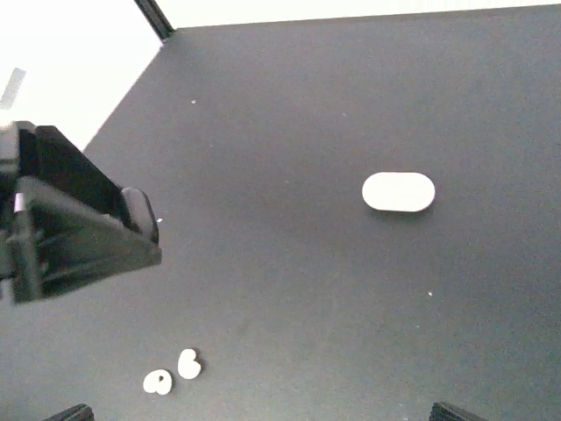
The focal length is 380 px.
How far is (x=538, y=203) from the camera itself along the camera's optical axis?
0.349 metres

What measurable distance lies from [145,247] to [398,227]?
25.2cm

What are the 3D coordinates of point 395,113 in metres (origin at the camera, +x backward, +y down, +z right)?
(-0.458, -0.114, 0.135)

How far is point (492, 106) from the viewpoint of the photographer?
0.418m

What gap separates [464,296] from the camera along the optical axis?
33.0 cm

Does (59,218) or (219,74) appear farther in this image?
(219,74)

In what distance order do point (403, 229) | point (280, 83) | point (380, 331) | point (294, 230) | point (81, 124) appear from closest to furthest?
1. point (380, 331)
2. point (403, 229)
3. point (294, 230)
4. point (280, 83)
5. point (81, 124)

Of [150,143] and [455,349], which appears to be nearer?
[455,349]

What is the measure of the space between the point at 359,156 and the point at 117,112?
489mm

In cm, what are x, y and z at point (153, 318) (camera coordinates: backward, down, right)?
(-42.6, 12.5, -14.6)

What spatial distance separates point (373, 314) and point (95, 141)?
57.8 cm

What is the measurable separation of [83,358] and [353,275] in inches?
12.96

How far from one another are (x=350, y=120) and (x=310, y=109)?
0.062 m

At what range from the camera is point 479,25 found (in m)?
0.485

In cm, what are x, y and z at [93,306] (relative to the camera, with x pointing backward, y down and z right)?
(-46.8, 12.3, -24.0)

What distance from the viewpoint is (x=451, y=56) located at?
475 mm

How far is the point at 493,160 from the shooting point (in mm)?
385

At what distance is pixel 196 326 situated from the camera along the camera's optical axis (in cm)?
40.2

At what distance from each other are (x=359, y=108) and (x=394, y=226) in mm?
175

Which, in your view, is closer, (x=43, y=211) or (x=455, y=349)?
(x=43, y=211)

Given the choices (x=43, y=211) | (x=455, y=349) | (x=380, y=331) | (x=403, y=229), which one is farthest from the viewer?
(x=403, y=229)

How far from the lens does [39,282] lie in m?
0.187

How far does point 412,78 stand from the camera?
47.7 centimetres
